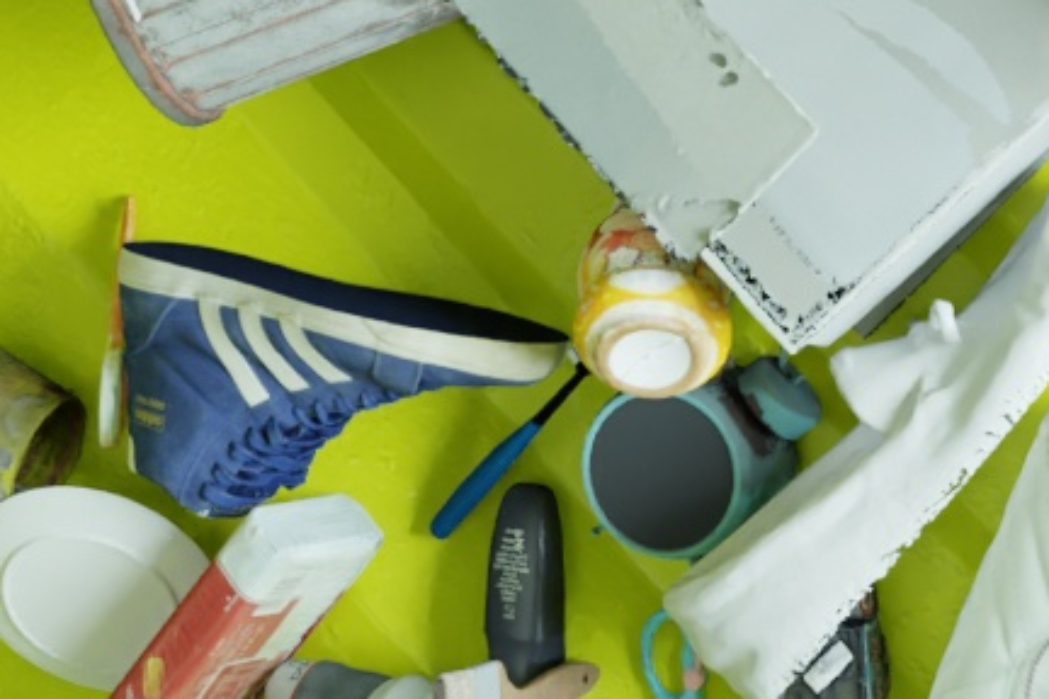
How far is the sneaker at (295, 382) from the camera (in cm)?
101.1
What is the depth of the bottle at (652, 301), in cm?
90.7
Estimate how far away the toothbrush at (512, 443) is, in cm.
98.2
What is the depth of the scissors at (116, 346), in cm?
108.1
